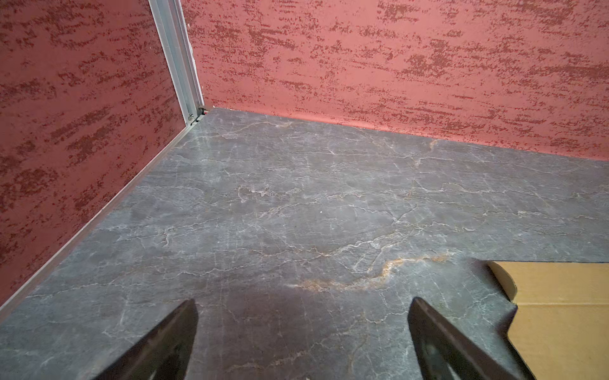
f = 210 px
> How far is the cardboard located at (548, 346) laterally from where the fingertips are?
right: 206 millimeters
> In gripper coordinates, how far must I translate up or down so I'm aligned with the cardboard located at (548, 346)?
down: 101 millimeters
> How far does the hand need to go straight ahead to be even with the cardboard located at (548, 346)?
40 millimeters
